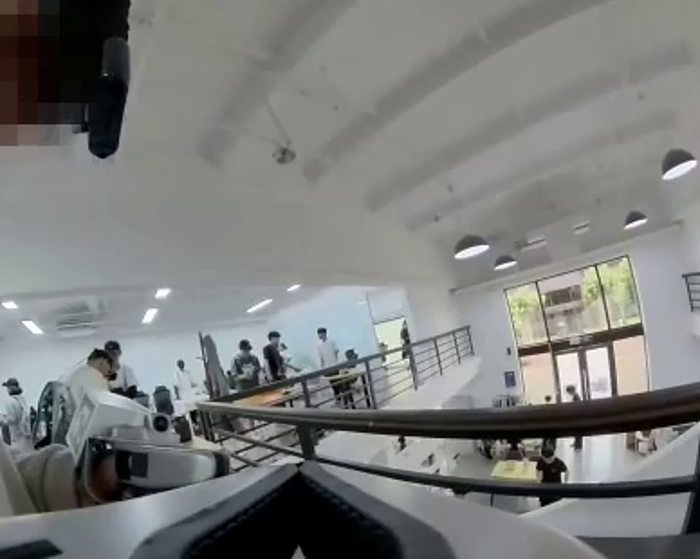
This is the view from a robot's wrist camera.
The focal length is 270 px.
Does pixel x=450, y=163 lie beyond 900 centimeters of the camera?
no

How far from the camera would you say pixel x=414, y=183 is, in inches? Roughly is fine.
170 inches

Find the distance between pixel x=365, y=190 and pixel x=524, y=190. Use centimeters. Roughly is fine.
288 centimeters

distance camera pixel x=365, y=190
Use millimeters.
4510 millimeters

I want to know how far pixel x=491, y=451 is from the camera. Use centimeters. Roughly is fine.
534 centimeters

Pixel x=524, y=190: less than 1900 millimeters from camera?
no

